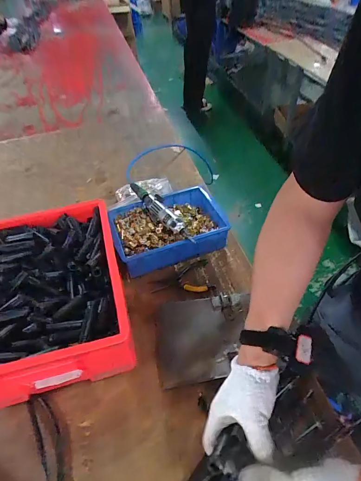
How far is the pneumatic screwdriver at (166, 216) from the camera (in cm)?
79.6
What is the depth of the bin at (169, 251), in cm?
83.1
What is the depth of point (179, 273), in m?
0.72
